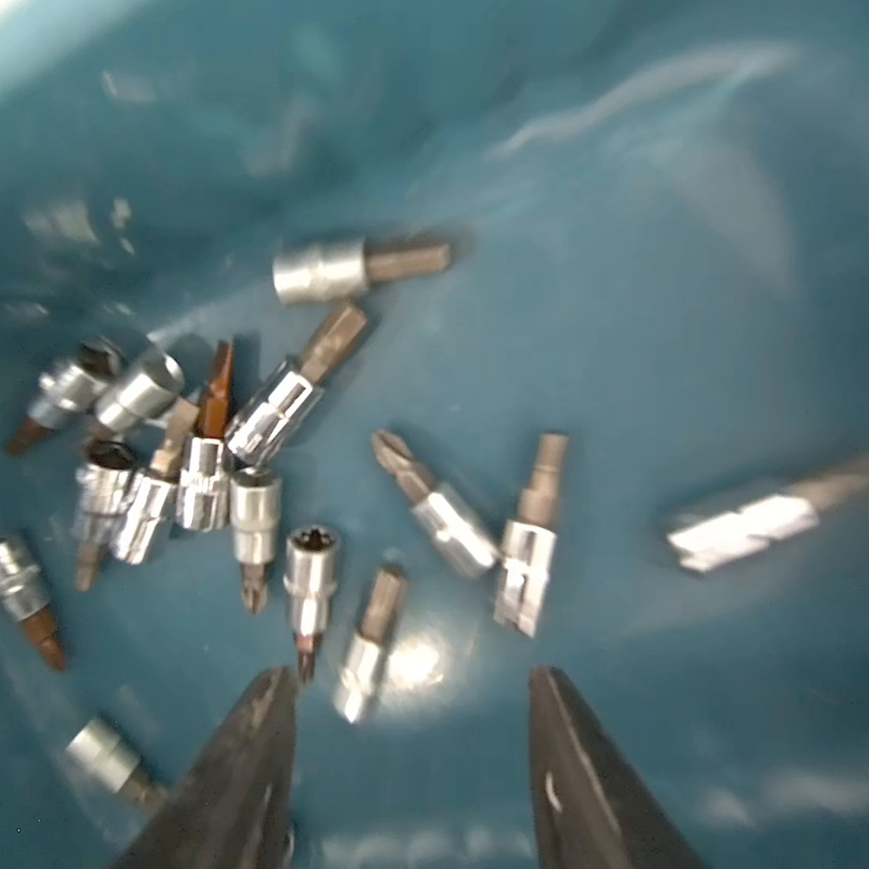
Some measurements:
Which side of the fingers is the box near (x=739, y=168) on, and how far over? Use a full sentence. To be in line with the box near (x=739, y=168), the fingertips should slide 5.7cm to the right.
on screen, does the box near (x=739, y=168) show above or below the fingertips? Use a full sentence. In the picture, the box near (x=739, y=168) is above the fingertips.
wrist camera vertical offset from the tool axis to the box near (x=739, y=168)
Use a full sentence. The vertical component of the box near (x=739, y=168)'s offset from the gripper axis, in the wrist image, is 8.0cm up.
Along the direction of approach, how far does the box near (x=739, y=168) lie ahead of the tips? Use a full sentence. For the fingertips to be even with the box near (x=739, y=168), the arm must advance 3.8cm.
